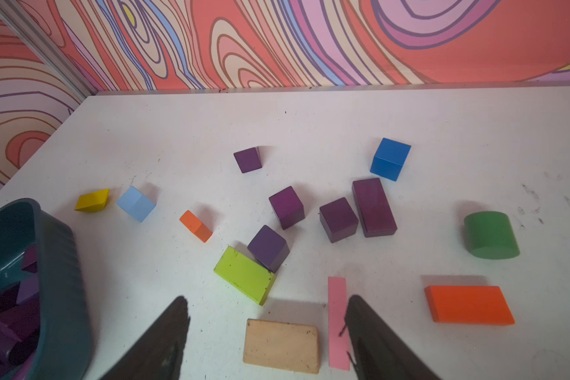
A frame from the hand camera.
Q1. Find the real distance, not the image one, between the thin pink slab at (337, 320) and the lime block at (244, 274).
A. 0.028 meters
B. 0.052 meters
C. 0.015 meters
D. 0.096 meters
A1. D

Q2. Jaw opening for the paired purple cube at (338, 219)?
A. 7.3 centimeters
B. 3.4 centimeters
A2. B

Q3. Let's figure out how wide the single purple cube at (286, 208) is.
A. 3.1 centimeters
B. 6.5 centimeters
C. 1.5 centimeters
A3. A

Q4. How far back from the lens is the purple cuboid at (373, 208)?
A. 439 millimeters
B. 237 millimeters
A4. B

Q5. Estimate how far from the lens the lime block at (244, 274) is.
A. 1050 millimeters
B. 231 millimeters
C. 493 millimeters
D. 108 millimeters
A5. B

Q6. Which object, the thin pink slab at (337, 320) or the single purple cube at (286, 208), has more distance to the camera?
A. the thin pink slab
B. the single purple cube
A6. B

